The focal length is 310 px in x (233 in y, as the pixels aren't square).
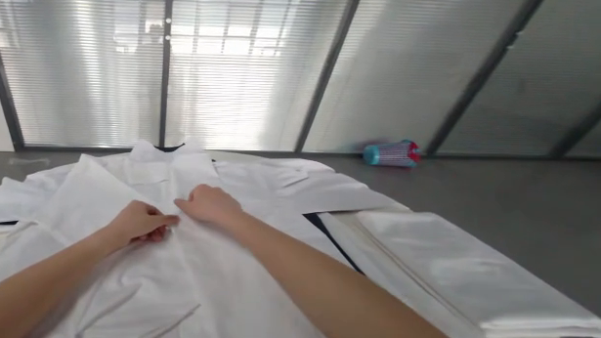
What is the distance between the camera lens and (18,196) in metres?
0.413

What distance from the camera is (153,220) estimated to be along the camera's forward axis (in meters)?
0.419

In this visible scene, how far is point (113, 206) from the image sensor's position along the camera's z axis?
469mm

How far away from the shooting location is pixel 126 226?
1.190 ft

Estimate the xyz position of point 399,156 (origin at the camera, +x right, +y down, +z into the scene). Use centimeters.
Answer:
(67.5, -12.5, 286.6)

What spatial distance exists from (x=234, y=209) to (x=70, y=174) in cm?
35.1

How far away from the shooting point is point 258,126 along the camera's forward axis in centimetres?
308.0

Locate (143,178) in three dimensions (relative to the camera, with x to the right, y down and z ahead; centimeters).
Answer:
(-29.4, 2.7, 56.0)

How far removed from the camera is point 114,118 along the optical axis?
403.1 cm

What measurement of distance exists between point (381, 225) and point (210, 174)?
309mm

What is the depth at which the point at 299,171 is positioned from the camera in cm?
72.6

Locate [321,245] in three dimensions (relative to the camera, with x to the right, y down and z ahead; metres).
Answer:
(0.026, 0.153, 0.525)

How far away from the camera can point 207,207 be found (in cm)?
44.4

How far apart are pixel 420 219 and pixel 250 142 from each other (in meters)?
2.303

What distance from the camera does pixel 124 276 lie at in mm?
342
